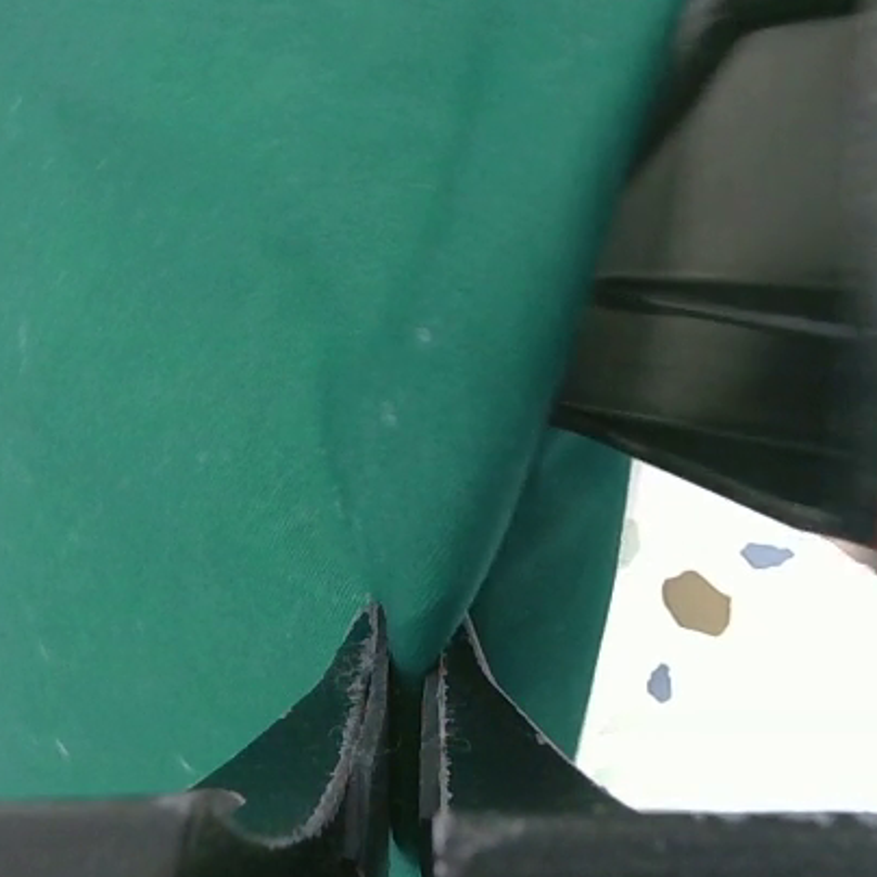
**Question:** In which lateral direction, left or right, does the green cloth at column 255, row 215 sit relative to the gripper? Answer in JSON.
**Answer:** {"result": "left"}

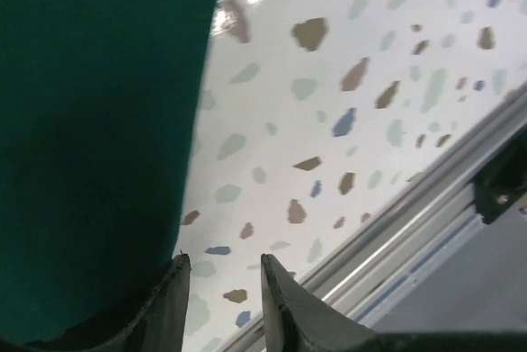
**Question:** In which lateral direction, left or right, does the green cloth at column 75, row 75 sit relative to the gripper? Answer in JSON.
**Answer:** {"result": "left"}

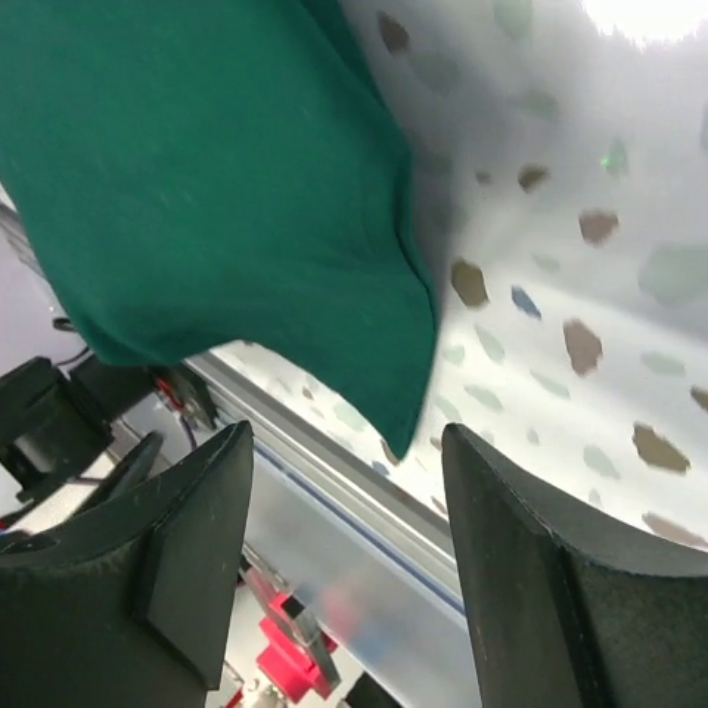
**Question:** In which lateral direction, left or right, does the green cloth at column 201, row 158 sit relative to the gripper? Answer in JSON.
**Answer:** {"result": "left"}

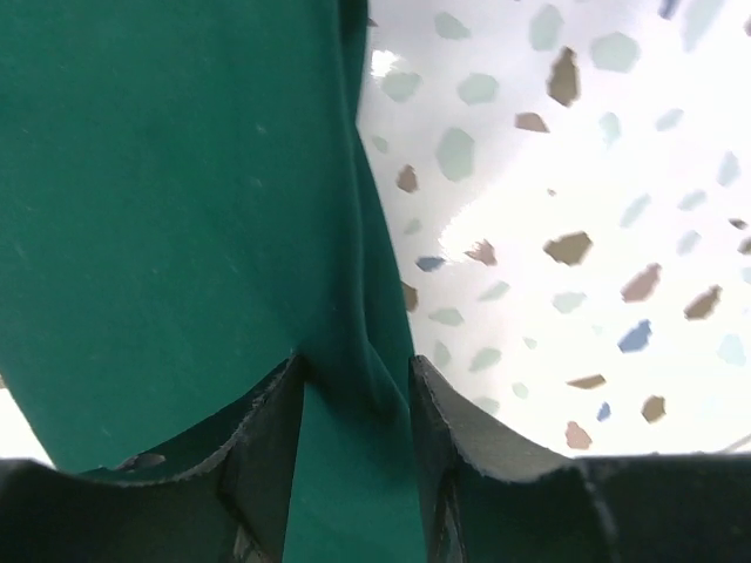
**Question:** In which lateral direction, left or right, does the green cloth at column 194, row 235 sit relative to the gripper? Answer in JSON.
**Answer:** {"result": "left"}

